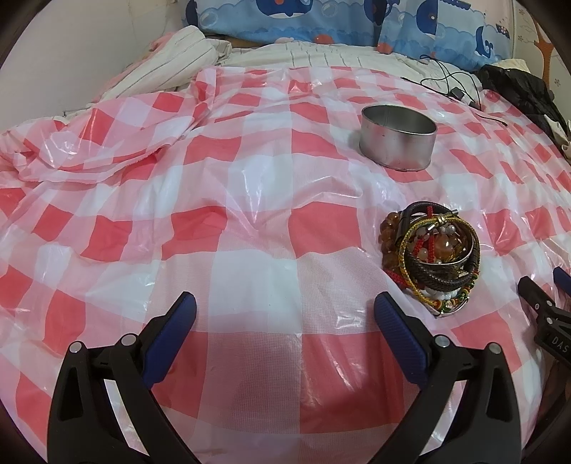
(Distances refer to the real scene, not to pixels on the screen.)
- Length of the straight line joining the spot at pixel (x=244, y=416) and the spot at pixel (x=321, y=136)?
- Close to 26.5 centimeters.
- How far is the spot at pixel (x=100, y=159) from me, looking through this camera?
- Approximately 21.1 centimeters.
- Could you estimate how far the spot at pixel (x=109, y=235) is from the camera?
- I'd estimate 17.5 centimeters.
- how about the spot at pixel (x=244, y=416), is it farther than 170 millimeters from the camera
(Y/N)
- N
